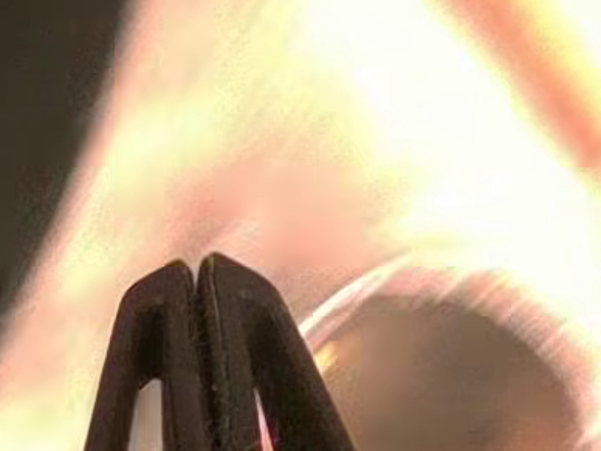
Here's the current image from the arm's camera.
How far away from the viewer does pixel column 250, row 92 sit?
79.3 centimetres.

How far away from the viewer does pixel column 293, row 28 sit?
80.9 centimetres.

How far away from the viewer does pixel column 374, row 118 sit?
82.5 centimetres.

